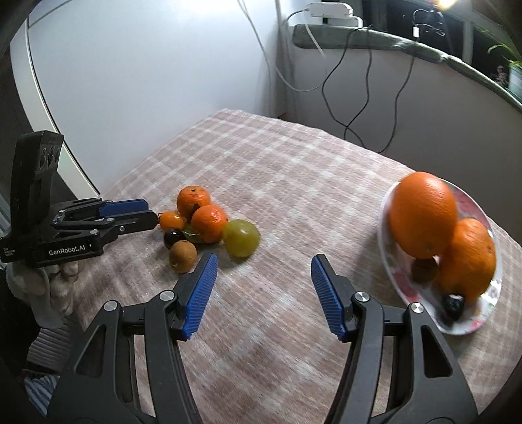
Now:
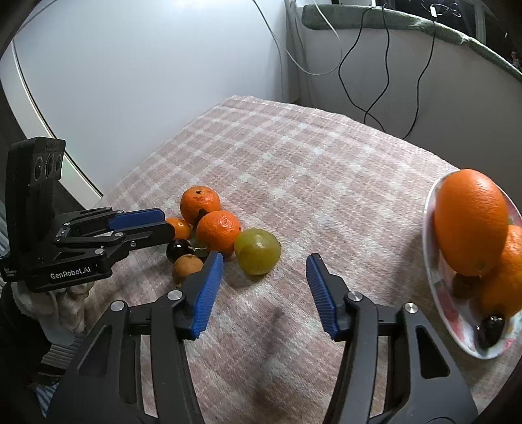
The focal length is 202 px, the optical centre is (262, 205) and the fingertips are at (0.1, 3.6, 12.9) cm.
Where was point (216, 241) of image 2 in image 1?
[208, 228]
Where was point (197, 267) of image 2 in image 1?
[191, 251]
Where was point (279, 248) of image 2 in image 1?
[258, 236]
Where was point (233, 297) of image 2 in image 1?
[220, 276]
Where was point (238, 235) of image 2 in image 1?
[225, 225]
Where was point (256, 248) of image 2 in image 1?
[240, 234]
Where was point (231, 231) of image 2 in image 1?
[220, 221]
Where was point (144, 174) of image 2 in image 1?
[141, 175]
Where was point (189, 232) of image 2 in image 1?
[184, 223]
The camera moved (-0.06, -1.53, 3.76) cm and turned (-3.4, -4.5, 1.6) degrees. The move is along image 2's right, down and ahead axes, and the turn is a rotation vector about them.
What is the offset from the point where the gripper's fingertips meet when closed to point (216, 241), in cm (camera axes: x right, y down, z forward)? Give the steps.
Match in image 1: (208, 228)
Lens distortion: small
Without the rotation = (208, 228) rotated by (3.4, 4.5, -1.6) degrees = (225, 217)
Parallax in y = 217 − 241 = -24 px
Pixels from centre = 217 − 205 = 12 px
Depth = (focal length × move down − pixels from centre × move ahead) ÷ parallax = (202 × (-1.53) − 12 × 3.76) ÷ (-24) = (-309.06 − 45.12) ÷ (-24) = -354.18 ÷ (-24) = 14.8 cm
Right of the camera = (x − centre x) × depth ÷ focal length = (216 − 262) × 14.8 ÷ 202 = -3.4 cm
Down from the camera = (y − centre y) × depth ÷ focal length = (241 − 205) × 14.8 ÷ 202 = 2.6 cm
From the fingertips = (right, down, depth) − fingertips = (-3.4, 2.6, 14.8) − (0.1, 3.6, 12.9) = (-3.5, -1.0, 1.9) cm
Between the fingers? no
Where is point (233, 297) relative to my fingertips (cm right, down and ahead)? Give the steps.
Match in image 1: (220, 276)
Lens distortion: too large to triangulate
Estimated depth ≈ 14.1 cm
Right of the camera ≈ -2.2 cm
Down from the camera ≈ 7.0 cm
From the fingertips = (right, down, depth) − fingertips = (-2.2, 7.0, 14.1) − (0.1, 3.6, 12.9) = (-2.3, 3.4, 1.2) cm
Between the fingers? no
